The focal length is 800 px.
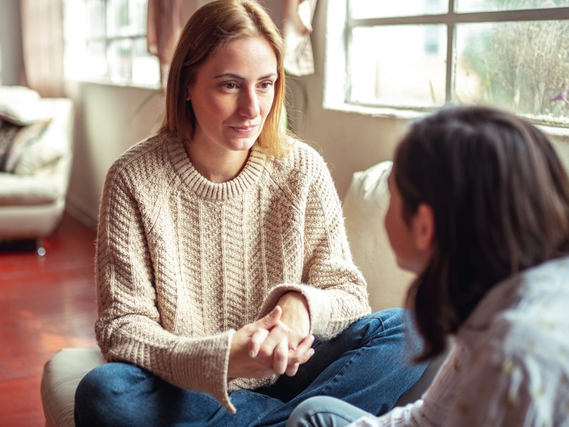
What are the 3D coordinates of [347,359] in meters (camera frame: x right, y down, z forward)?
(0.12, 0.29, 1.60)

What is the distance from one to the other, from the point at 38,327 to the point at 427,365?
1.92 metres

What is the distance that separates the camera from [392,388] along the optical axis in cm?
162

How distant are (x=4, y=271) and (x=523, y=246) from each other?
349 centimetres

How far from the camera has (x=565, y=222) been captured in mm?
925

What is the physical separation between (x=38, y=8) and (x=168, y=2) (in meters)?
2.69

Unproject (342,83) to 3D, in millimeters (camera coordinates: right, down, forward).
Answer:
(191, -428, 2655)

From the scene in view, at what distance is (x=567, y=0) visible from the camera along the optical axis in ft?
6.33

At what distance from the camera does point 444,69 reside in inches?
91.9

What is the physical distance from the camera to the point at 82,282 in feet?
12.4

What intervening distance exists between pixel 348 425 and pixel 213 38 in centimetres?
82

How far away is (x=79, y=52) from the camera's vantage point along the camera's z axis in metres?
5.65

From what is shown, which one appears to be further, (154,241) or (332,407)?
(154,241)

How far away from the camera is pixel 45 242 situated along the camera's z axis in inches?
181

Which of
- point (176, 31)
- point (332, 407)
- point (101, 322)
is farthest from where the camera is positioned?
point (176, 31)

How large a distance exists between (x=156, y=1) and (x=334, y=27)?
1236mm

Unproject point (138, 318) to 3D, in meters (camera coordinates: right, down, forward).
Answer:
(-0.29, 0.21, 1.57)

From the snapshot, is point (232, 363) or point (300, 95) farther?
point (300, 95)

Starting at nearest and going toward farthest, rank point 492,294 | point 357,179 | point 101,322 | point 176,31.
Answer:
point 492,294 < point 101,322 < point 357,179 < point 176,31

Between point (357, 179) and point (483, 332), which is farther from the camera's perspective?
point (357, 179)

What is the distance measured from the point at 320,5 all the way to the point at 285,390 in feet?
4.53

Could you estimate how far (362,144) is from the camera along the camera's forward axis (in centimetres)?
247

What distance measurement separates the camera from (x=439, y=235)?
0.92m
